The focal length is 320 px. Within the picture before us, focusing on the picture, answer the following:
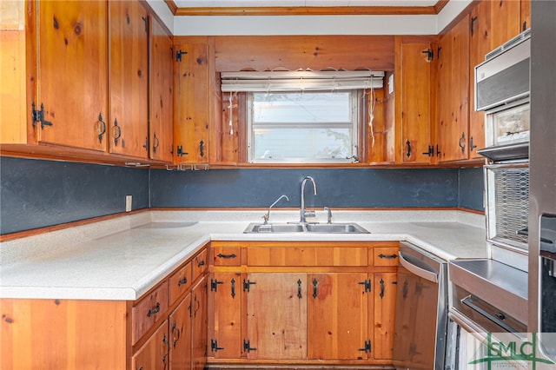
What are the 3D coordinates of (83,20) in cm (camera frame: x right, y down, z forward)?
(-79, -67, 129)

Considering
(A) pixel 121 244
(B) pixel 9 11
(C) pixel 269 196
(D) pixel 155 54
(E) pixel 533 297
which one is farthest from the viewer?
(C) pixel 269 196

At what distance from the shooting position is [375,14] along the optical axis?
7.82 feet

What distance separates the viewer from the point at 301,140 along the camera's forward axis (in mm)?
2736

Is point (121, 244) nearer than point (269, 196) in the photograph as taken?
Yes

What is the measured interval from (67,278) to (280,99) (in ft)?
6.81

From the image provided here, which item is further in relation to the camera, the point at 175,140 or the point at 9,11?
the point at 175,140

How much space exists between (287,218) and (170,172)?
1.05 metres

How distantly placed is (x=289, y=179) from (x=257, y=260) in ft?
2.68

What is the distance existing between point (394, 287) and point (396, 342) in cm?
33

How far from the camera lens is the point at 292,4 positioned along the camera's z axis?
233 cm

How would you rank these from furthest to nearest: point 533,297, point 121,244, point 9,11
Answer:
1. point 121,244
2. point 9,11
3. point 533,297

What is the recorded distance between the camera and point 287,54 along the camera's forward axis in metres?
2.38

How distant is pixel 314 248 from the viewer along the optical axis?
2.08 meters

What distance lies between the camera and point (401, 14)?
2383 millimetres

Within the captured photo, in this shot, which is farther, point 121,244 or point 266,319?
point 266,319

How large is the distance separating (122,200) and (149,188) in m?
0.46

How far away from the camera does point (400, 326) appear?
6.40ft

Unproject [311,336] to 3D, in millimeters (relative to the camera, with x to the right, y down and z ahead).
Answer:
(219, 993, 2090)

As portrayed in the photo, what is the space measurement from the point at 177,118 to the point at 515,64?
2021 millimetres

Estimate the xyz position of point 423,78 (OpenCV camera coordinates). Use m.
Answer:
(1.07, -0.79, 2.35)

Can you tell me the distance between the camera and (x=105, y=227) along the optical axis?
196 cm

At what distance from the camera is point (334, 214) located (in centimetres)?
263
